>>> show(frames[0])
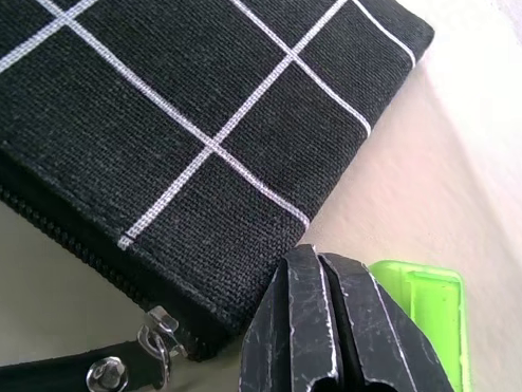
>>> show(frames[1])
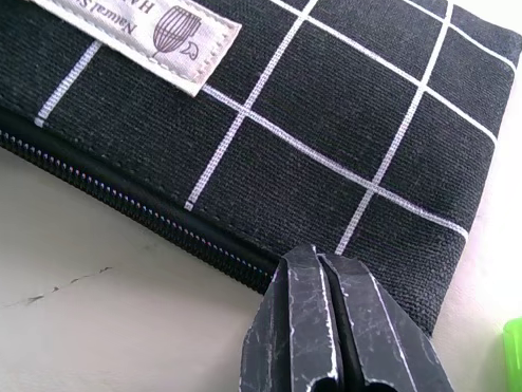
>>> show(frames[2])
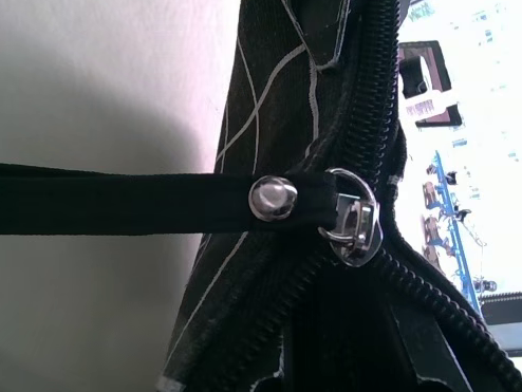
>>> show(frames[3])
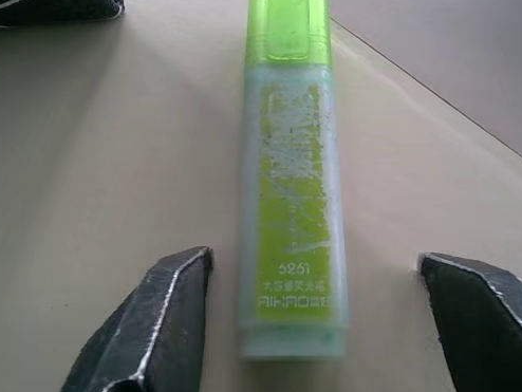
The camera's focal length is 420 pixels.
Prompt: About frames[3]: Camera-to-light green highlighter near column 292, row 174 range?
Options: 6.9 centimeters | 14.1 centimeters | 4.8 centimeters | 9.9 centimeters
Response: 9.9 centimeters

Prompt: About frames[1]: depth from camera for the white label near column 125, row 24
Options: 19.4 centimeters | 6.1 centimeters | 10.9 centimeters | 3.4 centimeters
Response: 10.9 centimeters

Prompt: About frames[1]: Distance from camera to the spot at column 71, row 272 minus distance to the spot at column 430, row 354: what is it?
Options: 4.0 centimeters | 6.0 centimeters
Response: 4.0 centimeters

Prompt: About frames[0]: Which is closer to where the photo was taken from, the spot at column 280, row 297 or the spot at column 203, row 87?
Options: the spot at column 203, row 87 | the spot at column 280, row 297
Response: the spot at column 280, row 297

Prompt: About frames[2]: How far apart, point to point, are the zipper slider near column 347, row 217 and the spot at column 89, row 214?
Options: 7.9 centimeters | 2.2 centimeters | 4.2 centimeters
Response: 4.2 centimeters

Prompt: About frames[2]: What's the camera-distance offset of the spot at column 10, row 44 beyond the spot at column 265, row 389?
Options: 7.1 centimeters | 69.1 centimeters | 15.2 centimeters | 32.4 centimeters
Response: 7.1 centimeters

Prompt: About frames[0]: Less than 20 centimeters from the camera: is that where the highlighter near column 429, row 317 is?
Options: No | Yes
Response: Yes

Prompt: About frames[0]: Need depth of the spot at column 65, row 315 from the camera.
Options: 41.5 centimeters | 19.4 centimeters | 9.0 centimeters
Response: 9.0 centimeters

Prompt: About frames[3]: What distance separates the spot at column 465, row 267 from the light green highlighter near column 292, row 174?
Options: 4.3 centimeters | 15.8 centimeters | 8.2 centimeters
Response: 4.3 centimeters

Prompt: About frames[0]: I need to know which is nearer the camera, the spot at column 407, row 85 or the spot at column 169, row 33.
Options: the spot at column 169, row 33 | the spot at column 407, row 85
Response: the spot at column 169, row 33

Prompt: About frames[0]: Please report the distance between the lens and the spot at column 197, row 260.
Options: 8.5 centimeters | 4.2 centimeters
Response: 8.5 centimeters

